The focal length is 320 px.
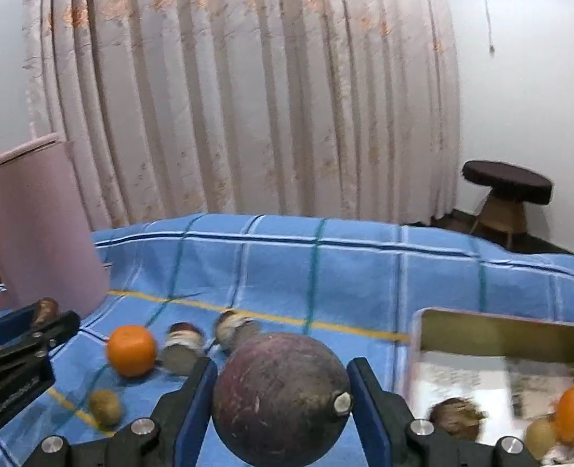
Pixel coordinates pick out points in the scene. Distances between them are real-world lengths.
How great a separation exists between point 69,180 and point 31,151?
0.223ft

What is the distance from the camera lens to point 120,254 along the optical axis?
39.7cm

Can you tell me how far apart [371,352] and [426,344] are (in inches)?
1.80

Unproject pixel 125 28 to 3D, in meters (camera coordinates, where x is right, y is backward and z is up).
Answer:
(-0.471, -0.733, 0.648)

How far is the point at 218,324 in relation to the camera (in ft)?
0.806

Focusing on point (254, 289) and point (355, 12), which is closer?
point (254, 289)

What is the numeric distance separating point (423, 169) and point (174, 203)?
155.0 centimetres

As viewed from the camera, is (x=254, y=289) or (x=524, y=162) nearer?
(x=254, y=289)

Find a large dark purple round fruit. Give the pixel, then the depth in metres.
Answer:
(281, 400), 0.083 metres

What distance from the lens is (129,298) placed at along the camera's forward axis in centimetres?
33.9

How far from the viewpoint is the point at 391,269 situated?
0.886 feet

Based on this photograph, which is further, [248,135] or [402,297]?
[248,135]

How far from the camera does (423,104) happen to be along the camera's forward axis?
5.685ft

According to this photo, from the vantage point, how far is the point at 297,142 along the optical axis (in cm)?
128.9

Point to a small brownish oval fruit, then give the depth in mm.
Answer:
(106, 405), 177 mm

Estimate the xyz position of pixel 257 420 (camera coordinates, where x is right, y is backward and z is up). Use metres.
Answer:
(-0.009, -0.082, -0.054)

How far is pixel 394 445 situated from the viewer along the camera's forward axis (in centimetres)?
6.5

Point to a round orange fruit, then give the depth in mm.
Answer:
[131,349], 217 mm

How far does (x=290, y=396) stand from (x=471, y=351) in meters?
0.200

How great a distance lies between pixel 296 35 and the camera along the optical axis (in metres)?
1.123
